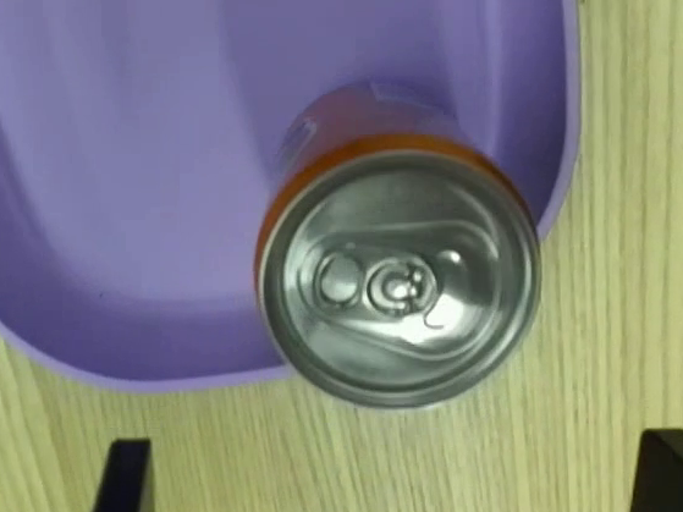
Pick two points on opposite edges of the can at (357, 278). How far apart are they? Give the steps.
Actual size ~ 5.2 cm
Opposite edges: (279, 349), (487, 160)
Size in pixels = sqrt((487 - 279)**2 + (349 - 160)**2) = 281 px
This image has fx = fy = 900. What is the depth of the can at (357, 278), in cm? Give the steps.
Depth = focal length * actual size / size in pixels = 900 * 5.2 / 281 = 16.7 cm
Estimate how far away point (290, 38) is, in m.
0.26
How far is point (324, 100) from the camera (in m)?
0.25
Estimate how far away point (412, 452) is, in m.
0.30
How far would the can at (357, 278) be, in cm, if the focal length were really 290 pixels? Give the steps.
Depth = focal length * actual size / size in pixels = 290 * 5.2 / 281 = 5.4 cm
